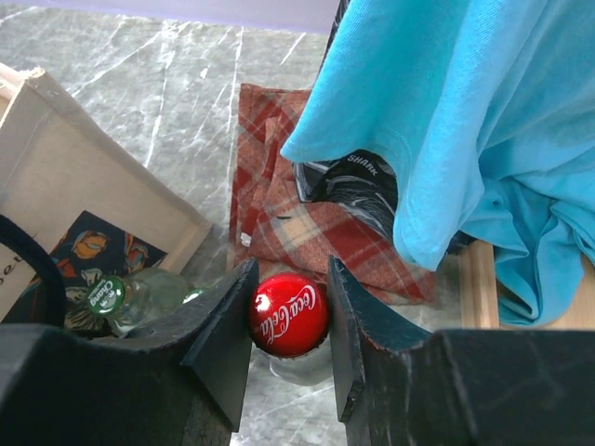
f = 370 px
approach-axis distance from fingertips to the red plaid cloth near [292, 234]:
15.2 cm
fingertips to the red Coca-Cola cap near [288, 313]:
3.5 cm
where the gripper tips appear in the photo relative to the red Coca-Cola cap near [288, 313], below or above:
above
